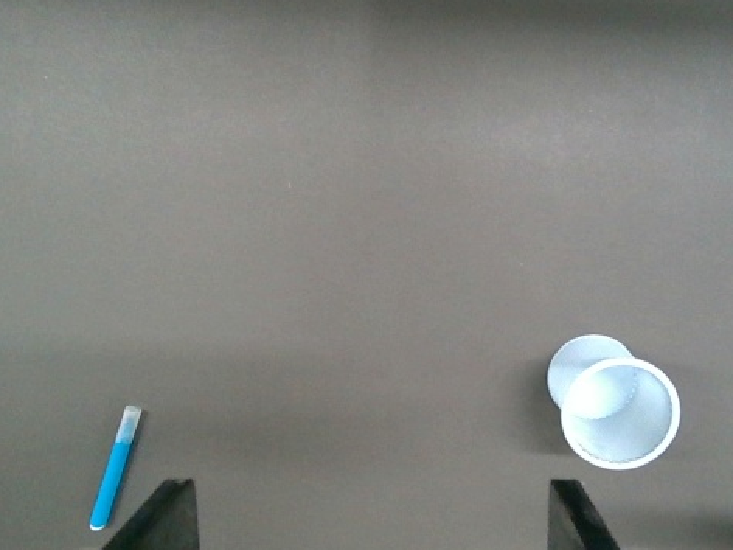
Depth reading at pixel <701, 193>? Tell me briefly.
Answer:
Maybe 51.5 cm.
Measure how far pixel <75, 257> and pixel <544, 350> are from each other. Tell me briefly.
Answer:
Close to 44.8 cm.
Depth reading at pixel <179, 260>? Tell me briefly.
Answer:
57.0 cm, roughly.
